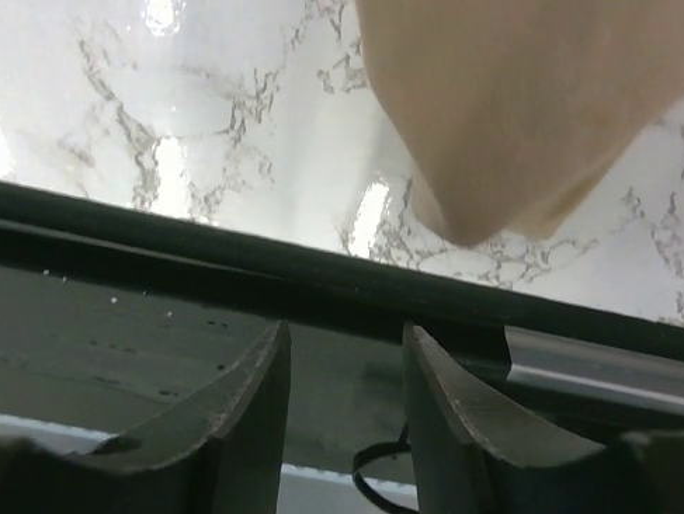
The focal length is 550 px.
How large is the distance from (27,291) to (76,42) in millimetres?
108

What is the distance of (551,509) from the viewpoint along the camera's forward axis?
0.049 m

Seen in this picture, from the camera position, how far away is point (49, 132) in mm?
155

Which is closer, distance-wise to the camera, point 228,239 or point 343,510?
point 228,239

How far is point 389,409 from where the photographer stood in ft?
0.779

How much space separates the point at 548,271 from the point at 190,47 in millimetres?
124

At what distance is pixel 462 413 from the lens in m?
0.086

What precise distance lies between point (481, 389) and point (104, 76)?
118 mm

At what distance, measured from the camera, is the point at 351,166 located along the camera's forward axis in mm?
153

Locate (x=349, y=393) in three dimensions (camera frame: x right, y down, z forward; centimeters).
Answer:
(0.3, 5.8, 23.3)

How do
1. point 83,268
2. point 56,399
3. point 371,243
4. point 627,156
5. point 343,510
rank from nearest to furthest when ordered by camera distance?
1. point 627,156
2. point 371,243
3. point 83,268
4. point 56,399
5. point 343,510

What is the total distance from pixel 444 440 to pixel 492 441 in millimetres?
19

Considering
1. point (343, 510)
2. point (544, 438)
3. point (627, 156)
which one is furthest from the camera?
point (343, 510)

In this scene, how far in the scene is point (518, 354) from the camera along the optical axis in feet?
0.694

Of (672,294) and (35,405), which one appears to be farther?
(35,405)

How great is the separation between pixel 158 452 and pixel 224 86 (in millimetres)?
99

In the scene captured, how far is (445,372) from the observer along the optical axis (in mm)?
106

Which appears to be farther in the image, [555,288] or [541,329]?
[541,329]

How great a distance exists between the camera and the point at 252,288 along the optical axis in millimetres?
199

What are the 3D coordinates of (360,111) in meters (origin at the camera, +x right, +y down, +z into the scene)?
(0.005, -0.037, 0.141)

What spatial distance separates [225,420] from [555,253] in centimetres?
12.2

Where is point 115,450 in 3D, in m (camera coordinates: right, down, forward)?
(-0.029, 0.025, 0.070)

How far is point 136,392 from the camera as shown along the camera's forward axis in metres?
0.246
